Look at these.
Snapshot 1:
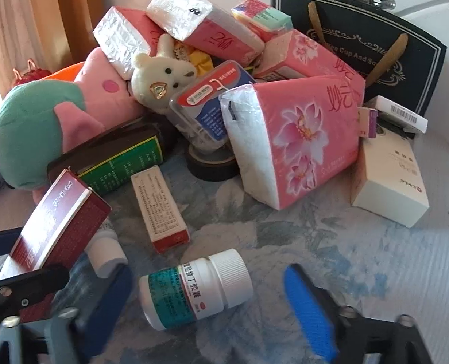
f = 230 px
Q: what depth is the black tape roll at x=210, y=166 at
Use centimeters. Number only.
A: 18.7
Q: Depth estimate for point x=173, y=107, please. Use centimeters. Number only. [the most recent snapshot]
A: 17.0
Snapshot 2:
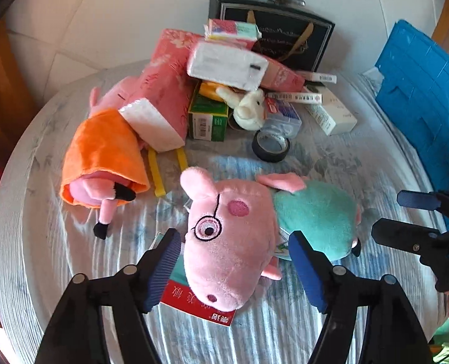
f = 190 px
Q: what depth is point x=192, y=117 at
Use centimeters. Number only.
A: 24.0
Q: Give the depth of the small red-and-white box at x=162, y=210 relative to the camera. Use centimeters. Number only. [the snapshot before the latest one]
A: 15.4
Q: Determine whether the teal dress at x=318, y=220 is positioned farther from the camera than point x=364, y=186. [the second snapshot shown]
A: nope
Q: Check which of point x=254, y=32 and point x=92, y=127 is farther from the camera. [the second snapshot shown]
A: point x=254, y=32
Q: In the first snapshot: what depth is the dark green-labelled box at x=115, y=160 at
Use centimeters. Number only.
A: 16.3
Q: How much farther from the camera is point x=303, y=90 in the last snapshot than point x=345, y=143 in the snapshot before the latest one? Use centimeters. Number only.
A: 15.6
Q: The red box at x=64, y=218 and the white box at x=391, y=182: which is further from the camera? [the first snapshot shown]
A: white box
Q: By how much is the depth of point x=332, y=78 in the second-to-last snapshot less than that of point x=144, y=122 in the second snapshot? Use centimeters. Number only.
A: 3.9
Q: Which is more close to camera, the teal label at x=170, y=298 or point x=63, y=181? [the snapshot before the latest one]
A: teal label at x=170, y=298
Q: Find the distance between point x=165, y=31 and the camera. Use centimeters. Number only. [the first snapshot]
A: 17.8
